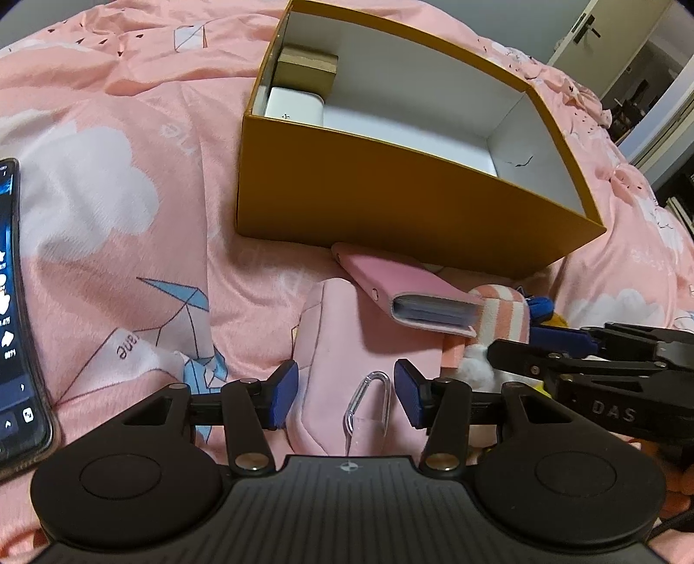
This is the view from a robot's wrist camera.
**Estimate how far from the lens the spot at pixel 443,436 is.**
7.0 centimetres

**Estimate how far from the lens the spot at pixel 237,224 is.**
22.2 centimetres

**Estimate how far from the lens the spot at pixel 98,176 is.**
11.5 centimetres

